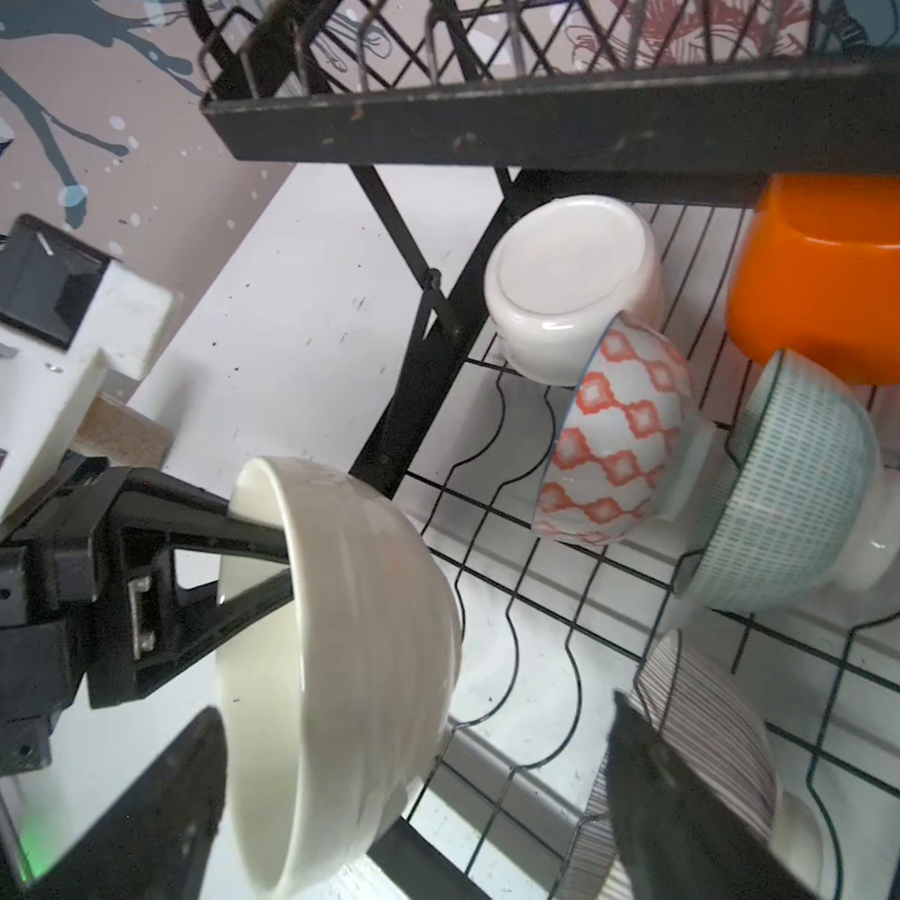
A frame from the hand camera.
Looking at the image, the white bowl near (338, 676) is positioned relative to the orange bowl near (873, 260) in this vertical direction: down.
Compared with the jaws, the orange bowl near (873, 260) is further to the right in the image.
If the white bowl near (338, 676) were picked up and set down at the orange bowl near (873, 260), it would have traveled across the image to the right.
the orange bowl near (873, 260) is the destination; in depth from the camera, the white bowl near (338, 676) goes farther
